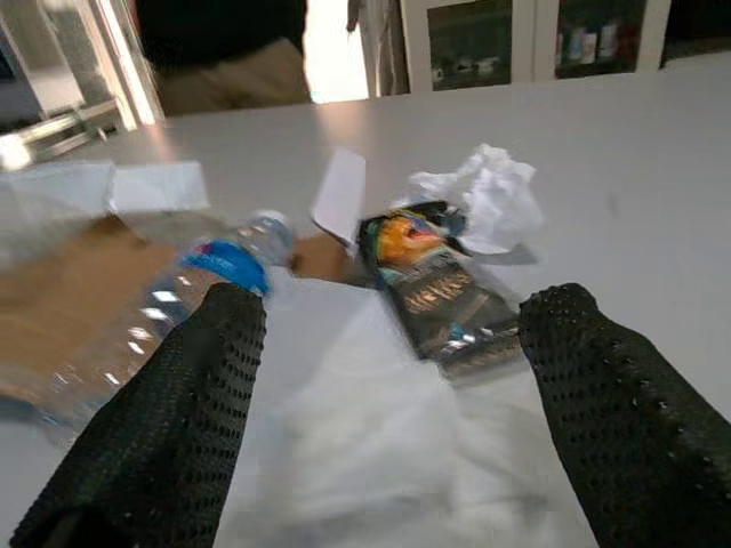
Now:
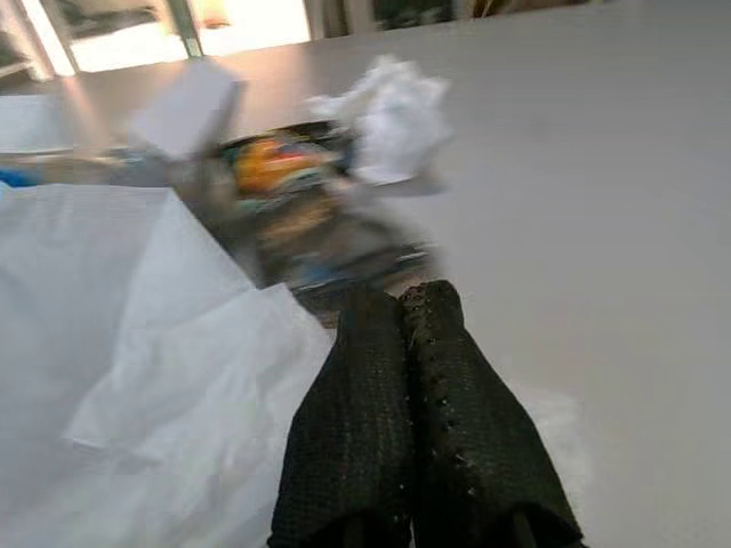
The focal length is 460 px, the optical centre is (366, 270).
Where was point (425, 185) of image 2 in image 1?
[519, 254]
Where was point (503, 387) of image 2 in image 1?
on the gripper
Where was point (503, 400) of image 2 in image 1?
on the gripper
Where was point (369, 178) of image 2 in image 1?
[473, 248]
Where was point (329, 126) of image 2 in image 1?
[445, 205]
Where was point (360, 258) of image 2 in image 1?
[493, 325]
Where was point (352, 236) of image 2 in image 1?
[485, 307]
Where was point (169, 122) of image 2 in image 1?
[334, 209]
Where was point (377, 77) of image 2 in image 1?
[477, 162]
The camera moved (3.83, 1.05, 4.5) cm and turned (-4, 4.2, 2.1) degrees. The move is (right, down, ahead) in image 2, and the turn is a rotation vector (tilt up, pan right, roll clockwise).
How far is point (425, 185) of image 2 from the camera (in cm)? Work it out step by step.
Match in image 1: (519, 254)
Lens distortion: small
Corrected for the turn = (519, 254) rotated by (4, -4.2, -2.1) degrees = (482, 217)
Shift in x = 482 - 425 = 57 px
Pixels from centre = 482 - 366 = 116 px
Depth = (focal length * move right - pixels from centre * move ahead) / shift = (460 * 3.83 - 116 * 4.5) / 57 = (1761.8 - 522) / 57 = 1239.8 / 57 = 21.8 cm
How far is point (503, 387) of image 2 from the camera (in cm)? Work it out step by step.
Match in image 1: it moves with the camera, so can't triangulate
Estimated depth ≈ 6.6 cm
